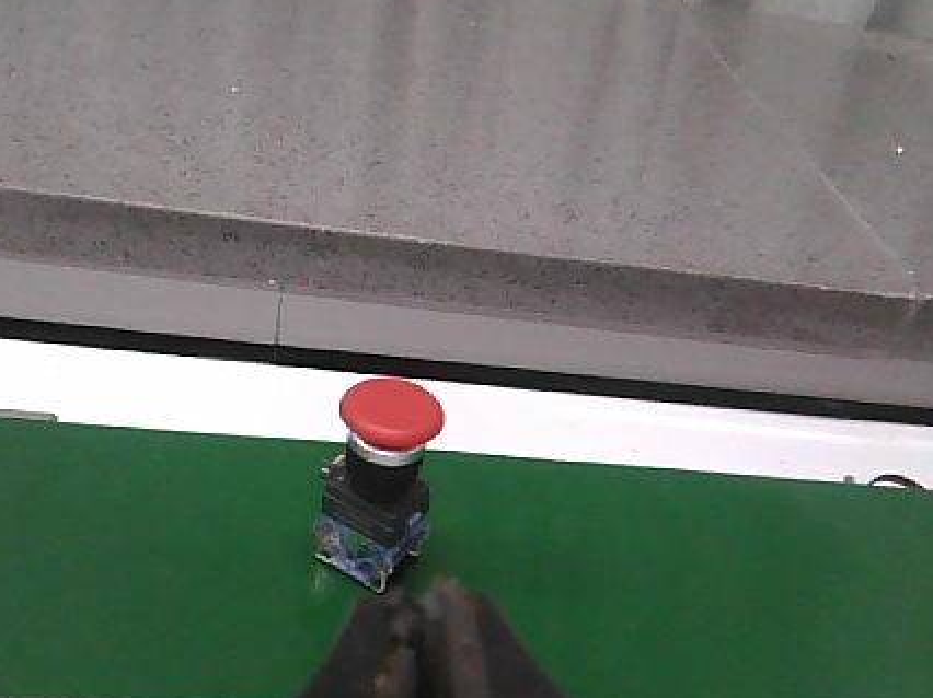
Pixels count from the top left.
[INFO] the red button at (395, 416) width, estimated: 0.036 meters
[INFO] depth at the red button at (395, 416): 0.375 meters
